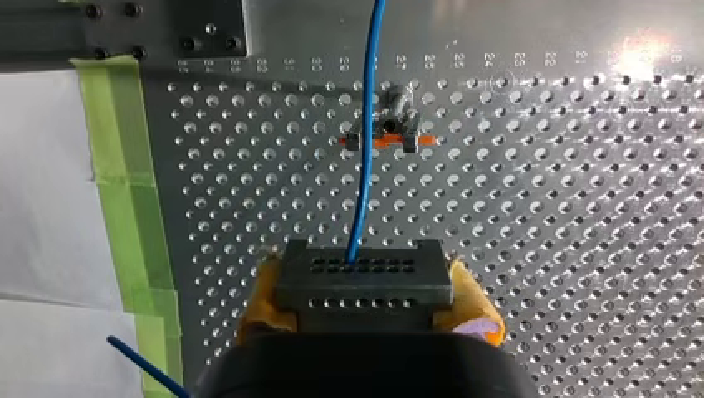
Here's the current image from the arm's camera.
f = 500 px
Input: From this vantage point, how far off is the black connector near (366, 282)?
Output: Around 5.0 in.
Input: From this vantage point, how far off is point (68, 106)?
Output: Around 15.3 in.
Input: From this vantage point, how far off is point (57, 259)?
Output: Around 17.1 in.
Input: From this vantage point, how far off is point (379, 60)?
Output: Around 13.8 in.
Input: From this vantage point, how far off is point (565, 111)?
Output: Around 13.7 in.
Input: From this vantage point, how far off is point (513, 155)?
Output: Around 14.3 in.
